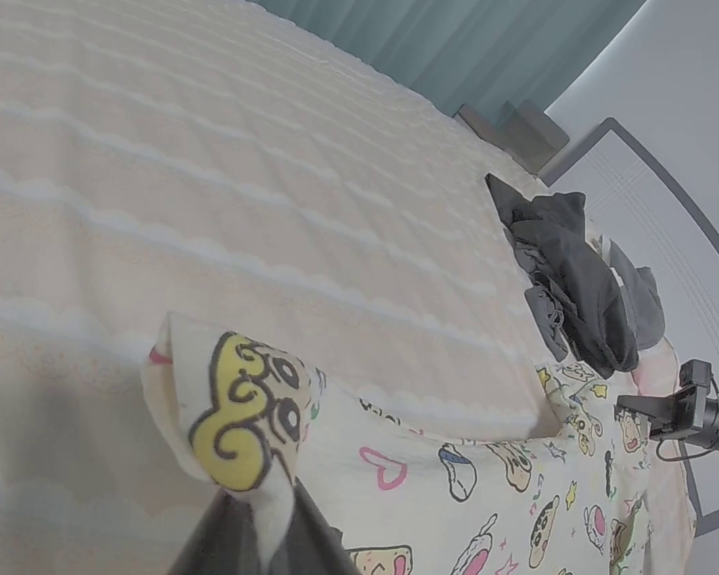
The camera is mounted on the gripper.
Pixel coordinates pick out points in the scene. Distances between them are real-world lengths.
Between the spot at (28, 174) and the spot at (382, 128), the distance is 53.6 centimeters.
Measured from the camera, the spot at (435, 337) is 30.7 centimeters away.
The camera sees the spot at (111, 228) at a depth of 16.4 centimeters.
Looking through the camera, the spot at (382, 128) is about 57.9 centimeters away.
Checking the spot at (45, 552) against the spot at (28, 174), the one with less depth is the spot at (45, 552).
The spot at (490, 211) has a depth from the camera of 64.5 centimeters.
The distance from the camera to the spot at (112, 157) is 19.1 centimeters.
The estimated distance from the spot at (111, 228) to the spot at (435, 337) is 26.0 centimeters.
